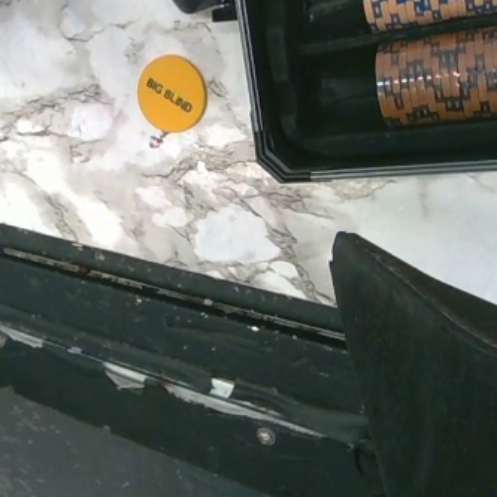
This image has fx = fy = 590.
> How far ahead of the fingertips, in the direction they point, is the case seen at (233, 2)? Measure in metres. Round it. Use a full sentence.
Along the tool axis, the case seen at (233, 2) sits beyond the tool tip by 0.17 metres.
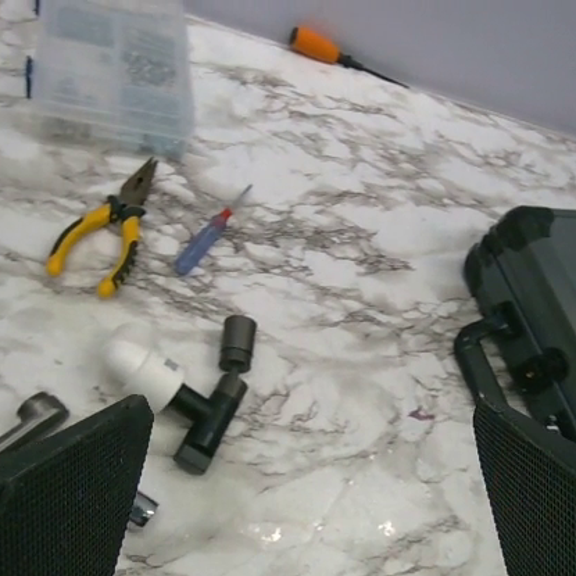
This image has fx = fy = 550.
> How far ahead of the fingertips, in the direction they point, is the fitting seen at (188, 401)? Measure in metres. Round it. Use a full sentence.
Along the tool axis, the fitting seen at (188, 401) sits beyond the tool tip by 0.13 metres.
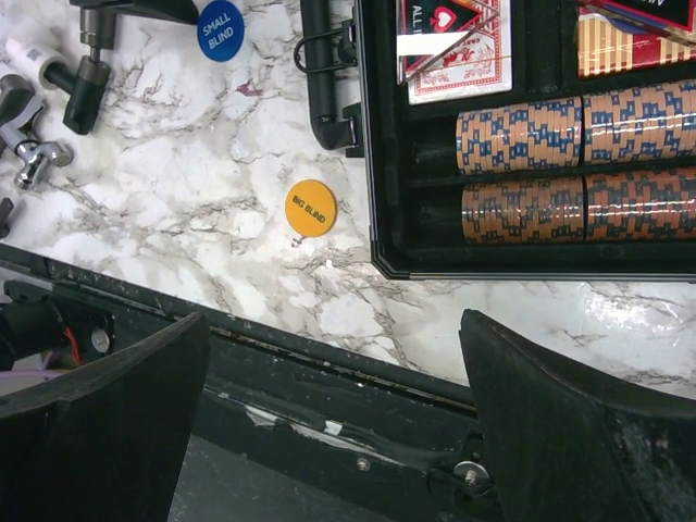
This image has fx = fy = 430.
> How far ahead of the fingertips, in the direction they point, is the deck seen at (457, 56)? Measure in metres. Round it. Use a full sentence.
Along the tool axis, the deck seen at (457, 56) sits beyond the tool tip by 0.19 metres.
